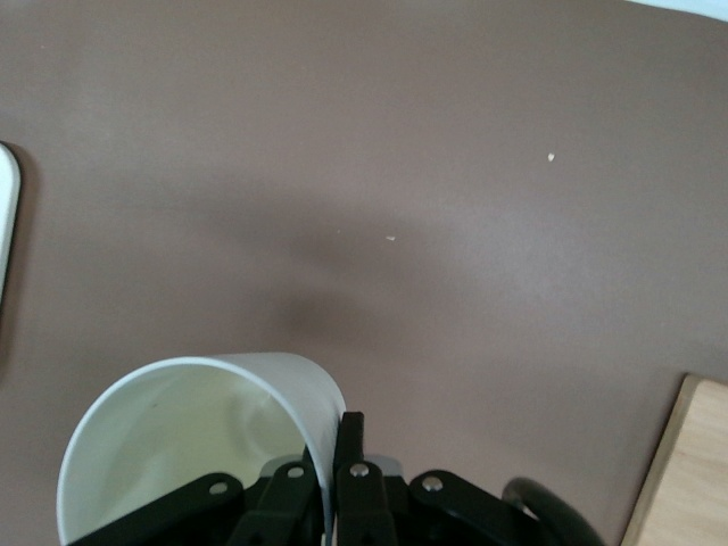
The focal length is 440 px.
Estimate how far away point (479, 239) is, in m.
0.320
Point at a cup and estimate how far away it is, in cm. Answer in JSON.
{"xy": [188, 418], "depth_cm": 17.3}
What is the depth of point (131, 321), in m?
0.355
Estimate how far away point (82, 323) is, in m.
0.361
